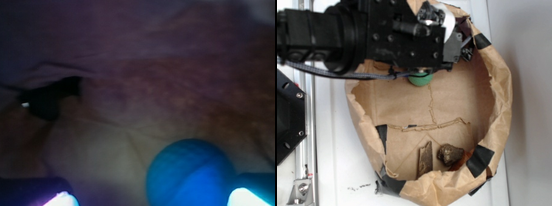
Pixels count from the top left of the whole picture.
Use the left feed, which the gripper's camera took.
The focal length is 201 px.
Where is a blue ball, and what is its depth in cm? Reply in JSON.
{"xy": [190, 186], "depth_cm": 7.4}
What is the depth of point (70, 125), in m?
0.113
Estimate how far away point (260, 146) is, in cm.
10.4
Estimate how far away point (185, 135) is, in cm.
11.1
